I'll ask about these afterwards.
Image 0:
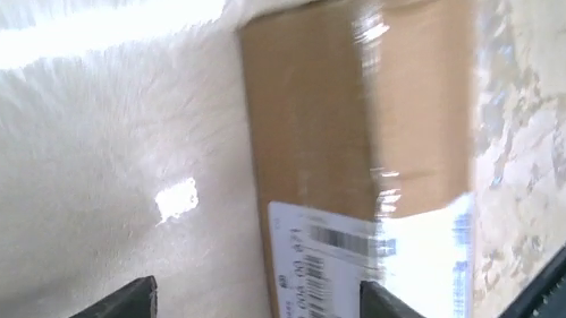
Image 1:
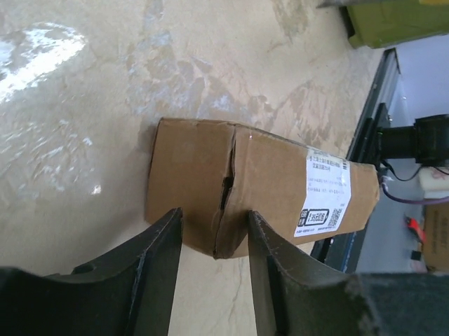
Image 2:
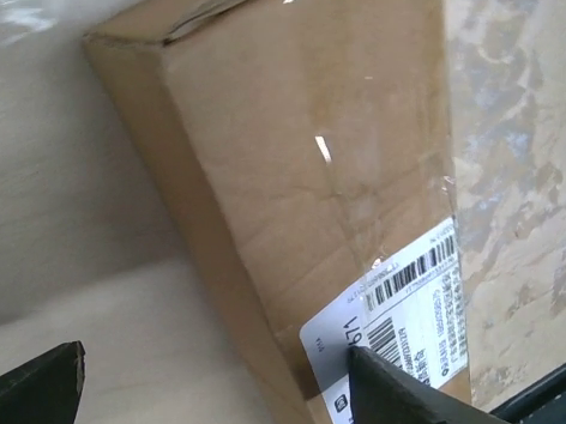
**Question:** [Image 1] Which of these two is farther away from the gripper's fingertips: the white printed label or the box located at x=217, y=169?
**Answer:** the white printed label

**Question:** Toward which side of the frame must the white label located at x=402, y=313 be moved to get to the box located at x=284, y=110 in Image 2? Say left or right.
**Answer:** left

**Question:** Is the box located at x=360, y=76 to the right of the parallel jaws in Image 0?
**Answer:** yep

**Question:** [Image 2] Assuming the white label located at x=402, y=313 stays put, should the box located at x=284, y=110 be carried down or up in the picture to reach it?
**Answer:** down

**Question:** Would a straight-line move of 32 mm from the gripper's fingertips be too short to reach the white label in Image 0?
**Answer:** yep

